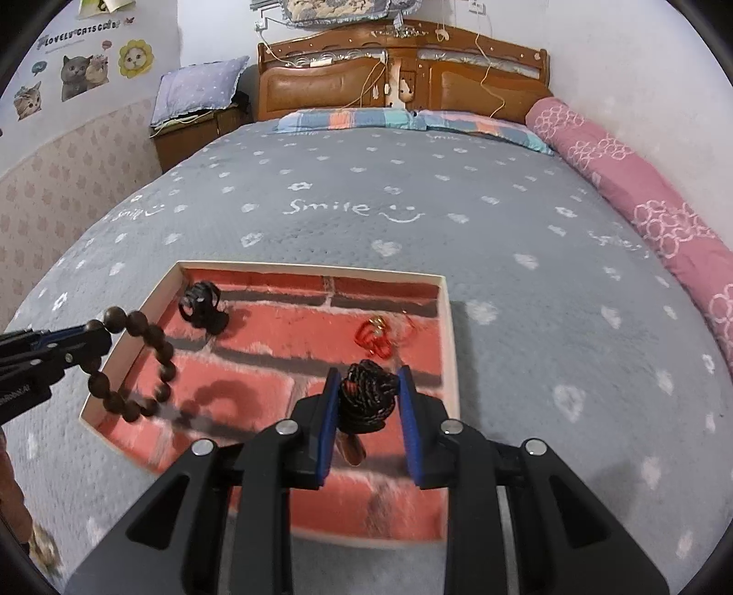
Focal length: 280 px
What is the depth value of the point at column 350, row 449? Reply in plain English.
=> I'd estimate 12.0cm.
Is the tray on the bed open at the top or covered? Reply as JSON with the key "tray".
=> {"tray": "open"}
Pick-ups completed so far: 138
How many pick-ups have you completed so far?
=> I have completed 138 pick-ups so far.
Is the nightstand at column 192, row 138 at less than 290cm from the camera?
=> yep
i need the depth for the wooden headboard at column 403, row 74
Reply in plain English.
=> Depth: 119.0cm.
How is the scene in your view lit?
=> Bright and fairly even
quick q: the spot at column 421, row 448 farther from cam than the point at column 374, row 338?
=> nope
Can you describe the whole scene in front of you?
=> A shallow tray with a red brick pattern lies on a bed with a grey, heart-patterned cover, and it holds a few small items, including a dark object and a red corded trinket. Black gripper jaws with blue tips are around a dark, braided-looking object, while another gripper at the left holds a loop of dark beads. A wooden headboard, pillows and a wall with cat stickers are in the background.
